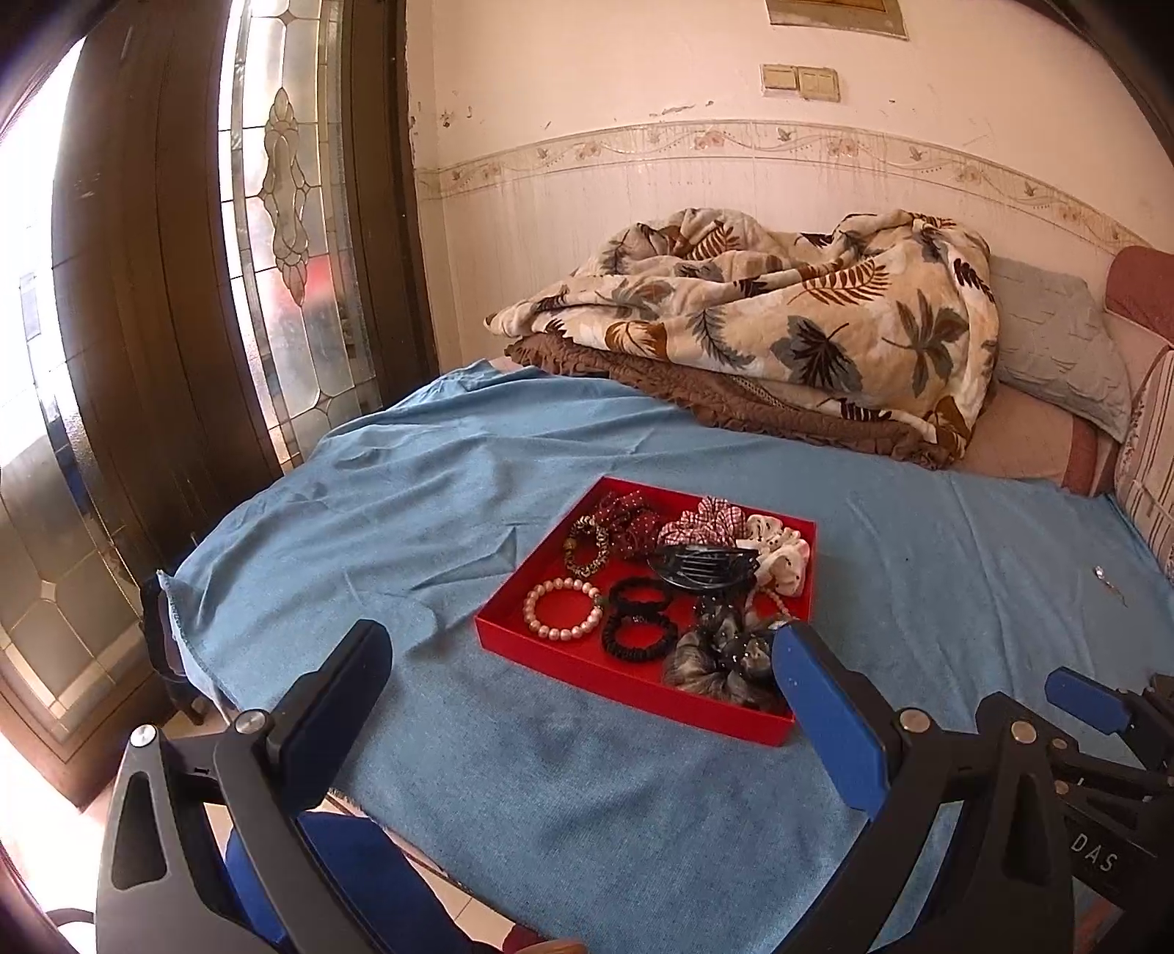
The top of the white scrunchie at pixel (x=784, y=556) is 4.4 cm above the bed.
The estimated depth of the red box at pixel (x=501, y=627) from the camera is 31.0 cm.
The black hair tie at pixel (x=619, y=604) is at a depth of 35.2 cm.
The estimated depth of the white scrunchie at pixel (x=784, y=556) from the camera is 35.6 cm.
